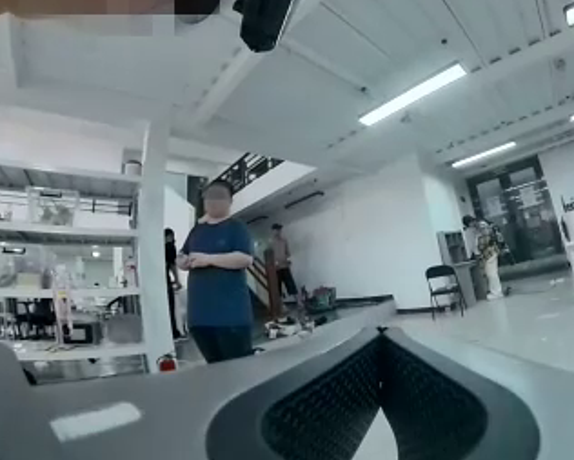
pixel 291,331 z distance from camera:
3415mm.
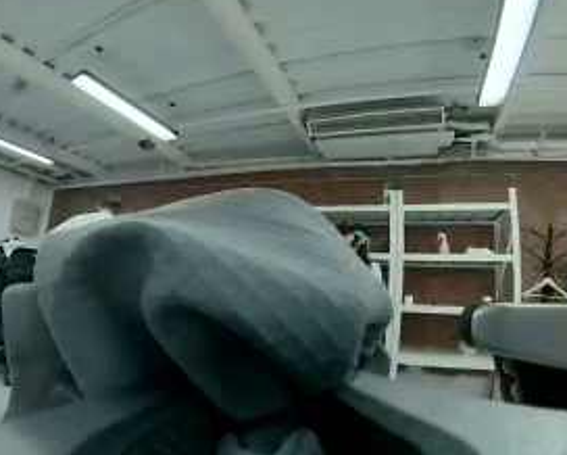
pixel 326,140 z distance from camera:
3112mm.
